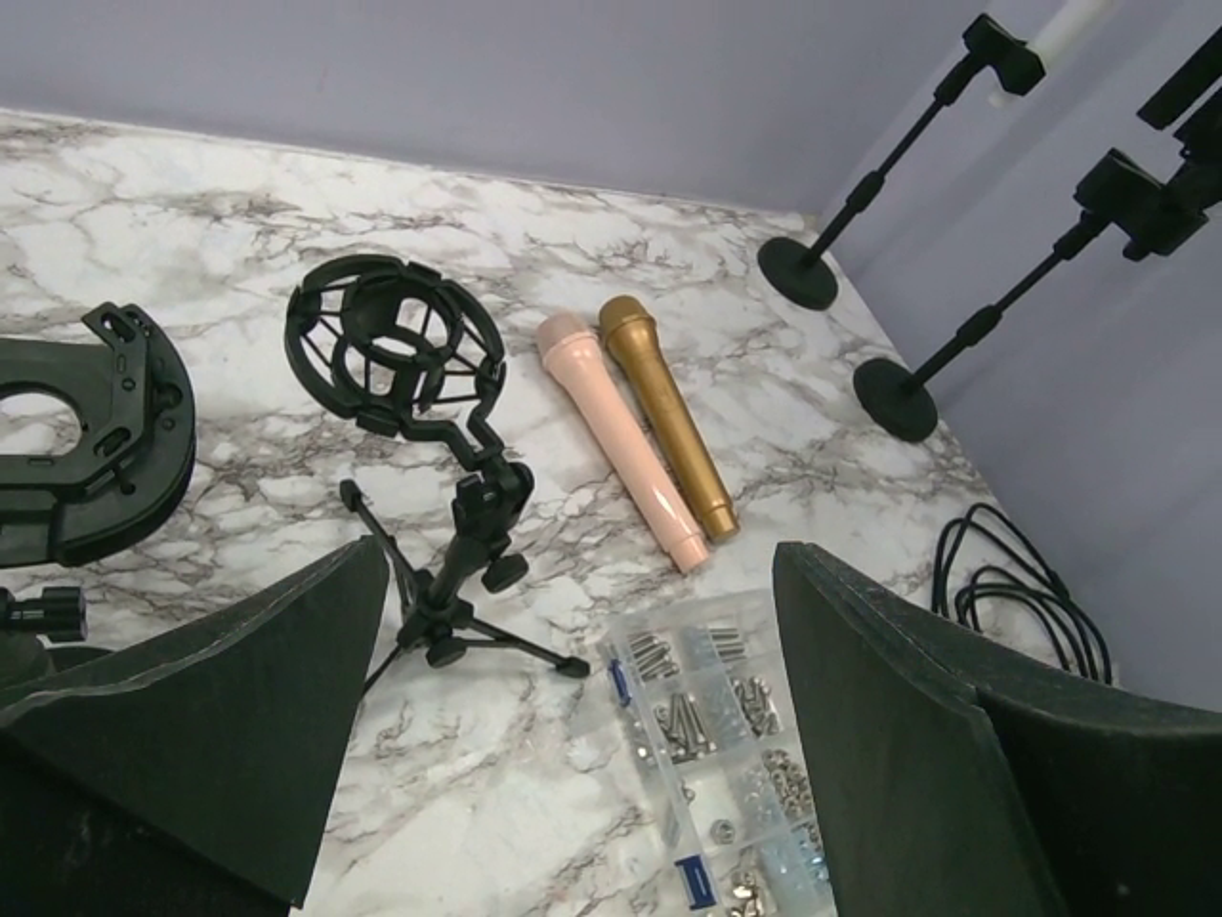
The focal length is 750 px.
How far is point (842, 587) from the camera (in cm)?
11.4
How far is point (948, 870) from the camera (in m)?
0.077
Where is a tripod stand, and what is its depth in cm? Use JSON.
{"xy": [485, 507], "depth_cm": 30.2}
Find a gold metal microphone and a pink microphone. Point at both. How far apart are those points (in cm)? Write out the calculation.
Gold metal microphone: pixel (631, 329), depth: about 64.6 cm
Pink microphone: pixel (569, 348), depth: about 59.8 cm
Difference across the image: about 5.5 cm
Depth difference = 64.6 - 59.8 = 4.8 cm
Straight-line distance = sqrt(difference across the image^2 + depth difference^2) = sqrt(5.5^2 + 4.8^2) = 7.3 cm
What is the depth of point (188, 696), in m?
0.078
